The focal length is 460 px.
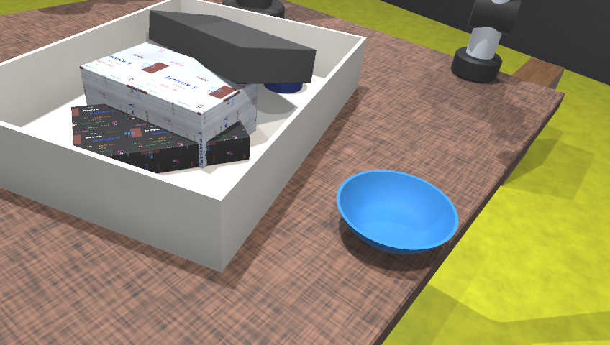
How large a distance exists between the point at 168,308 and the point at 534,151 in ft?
7.14

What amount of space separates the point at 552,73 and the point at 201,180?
1.77m

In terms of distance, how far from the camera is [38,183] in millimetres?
400

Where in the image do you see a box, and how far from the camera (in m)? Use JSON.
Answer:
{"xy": [170, 93], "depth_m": 0.465}

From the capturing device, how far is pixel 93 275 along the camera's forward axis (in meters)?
0.36

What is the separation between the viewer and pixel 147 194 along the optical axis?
0.35 metres

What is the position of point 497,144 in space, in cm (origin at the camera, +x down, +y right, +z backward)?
(-3.6, 24.4, -58.6)

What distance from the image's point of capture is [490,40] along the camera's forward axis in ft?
2.34

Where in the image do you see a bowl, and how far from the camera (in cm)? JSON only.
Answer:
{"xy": [396, 211], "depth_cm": 45.0}

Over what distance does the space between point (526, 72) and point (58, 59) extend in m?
1.73

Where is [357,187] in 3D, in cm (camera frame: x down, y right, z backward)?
(1.4, 5.1, -44.8)

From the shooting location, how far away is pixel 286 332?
1.091 feet

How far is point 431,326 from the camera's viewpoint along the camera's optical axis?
1.30 meters

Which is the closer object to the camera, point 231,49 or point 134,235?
point 134,235

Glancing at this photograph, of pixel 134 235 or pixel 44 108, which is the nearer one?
pixel 134 235

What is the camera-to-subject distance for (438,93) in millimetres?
691

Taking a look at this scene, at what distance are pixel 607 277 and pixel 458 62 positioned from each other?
1.21 m

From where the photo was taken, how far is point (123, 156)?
0.44 meters
